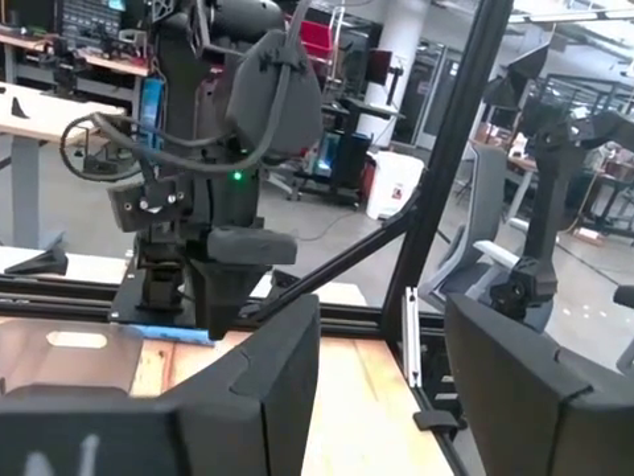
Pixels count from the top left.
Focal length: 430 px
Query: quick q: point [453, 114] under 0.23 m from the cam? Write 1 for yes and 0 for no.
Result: 0
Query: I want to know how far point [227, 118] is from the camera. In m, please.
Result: roughly 0.277 m
